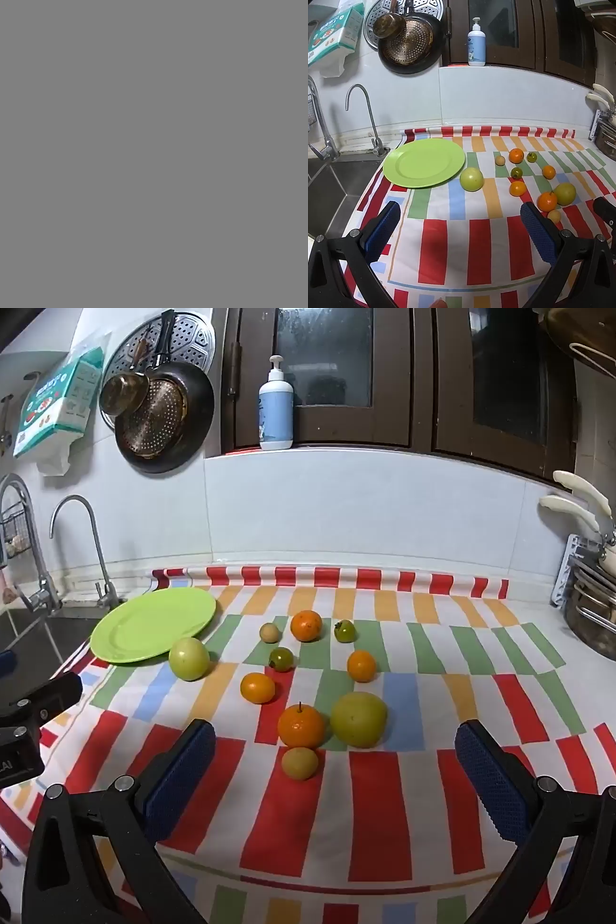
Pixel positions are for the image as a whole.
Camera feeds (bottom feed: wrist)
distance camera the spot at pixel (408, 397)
410 mm from the camera.
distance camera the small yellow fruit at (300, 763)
204 mm from the camera.
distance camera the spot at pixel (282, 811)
186 mm from the camera.
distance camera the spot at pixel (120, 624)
426 mm from the camera.
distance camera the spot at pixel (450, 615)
437 mm from the camera.
